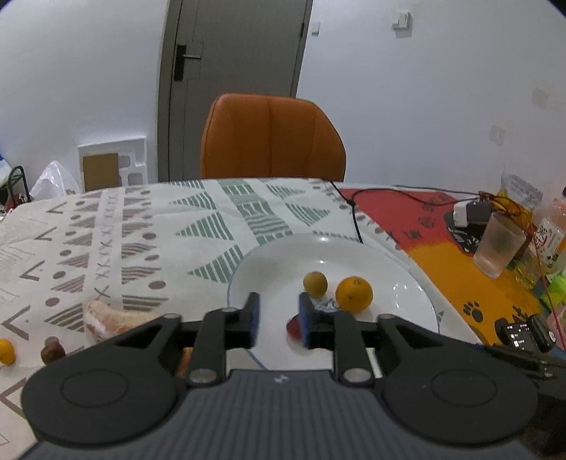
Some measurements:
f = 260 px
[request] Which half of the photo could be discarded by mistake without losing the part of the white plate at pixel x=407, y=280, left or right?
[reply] left
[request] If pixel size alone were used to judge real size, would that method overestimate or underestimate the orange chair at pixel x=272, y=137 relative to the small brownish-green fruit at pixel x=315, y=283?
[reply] underestimate
